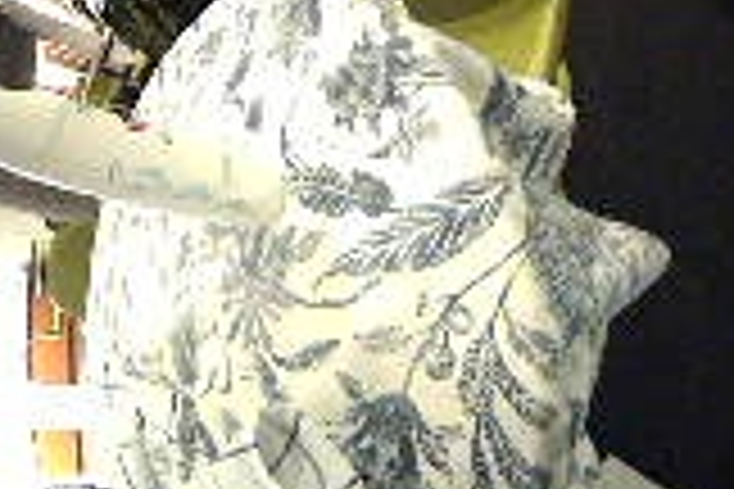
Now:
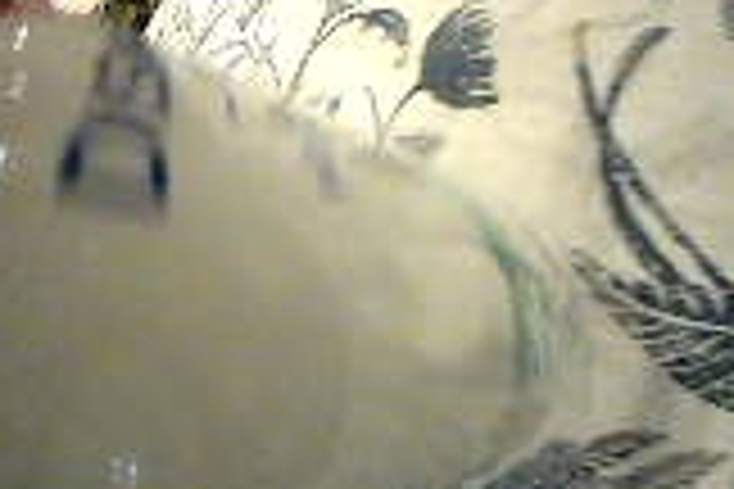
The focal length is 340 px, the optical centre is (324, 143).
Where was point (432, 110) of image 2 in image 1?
[247, 136]
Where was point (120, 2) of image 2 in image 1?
[103, 74]
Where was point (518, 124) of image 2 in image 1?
[265, 136]
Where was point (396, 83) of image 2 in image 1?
[239, 128]
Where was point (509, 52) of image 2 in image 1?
[266, 112]
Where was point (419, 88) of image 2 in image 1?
[245, 129]
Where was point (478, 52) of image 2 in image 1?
[259, 113]
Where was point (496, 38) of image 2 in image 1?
[263, 107]
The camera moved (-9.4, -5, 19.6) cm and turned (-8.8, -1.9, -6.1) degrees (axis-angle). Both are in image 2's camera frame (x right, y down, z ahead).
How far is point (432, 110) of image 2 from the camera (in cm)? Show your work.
In image 1: (247, 136)
Lens distortion: small
Without the rotation = (247, 136) rotated by (8.8, 1.9, 6.1) degrees = (262, 76)
Shift in x = 262 - 432 = -170 px
Pixels from centre = 262 - 324 = -62 px
Depth = (focal length * move right - pixels from centre * move ahead) / shift = (340 * (-9.4) - (-62) * 19.6) / (-170) = (-3196 - (-1215.2)) / (-170) = -1980.8 / (-170) = 11.7 cm
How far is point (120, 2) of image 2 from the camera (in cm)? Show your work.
In image 1: (103, 74)
Lens distortion: too large to triangulate
Depth ~ 249.4 cm
